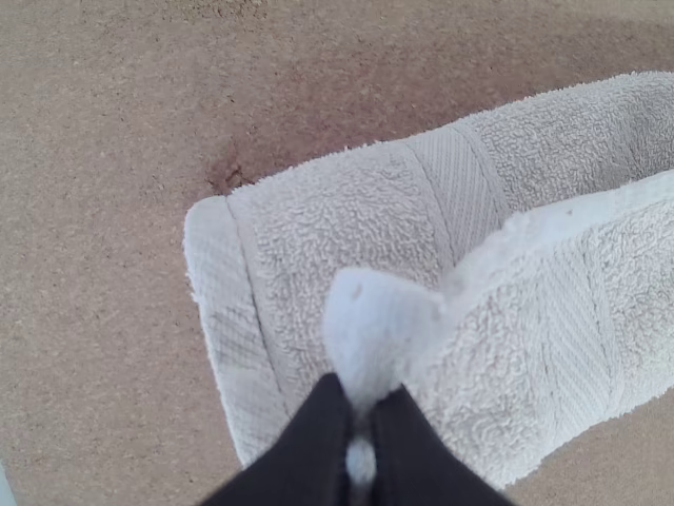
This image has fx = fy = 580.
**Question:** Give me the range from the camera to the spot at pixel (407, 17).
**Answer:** About 19.1 centimetres.

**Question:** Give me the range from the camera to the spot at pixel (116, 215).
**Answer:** About 18.0 centimetres.

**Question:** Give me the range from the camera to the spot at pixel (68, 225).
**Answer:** About 17.7 centimetres.

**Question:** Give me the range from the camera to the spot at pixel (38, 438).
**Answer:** About 17.7 centimetres.

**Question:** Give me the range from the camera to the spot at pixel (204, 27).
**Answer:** About 18.1 centimetres.

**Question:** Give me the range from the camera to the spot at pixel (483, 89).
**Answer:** About 19.5 centimetres.

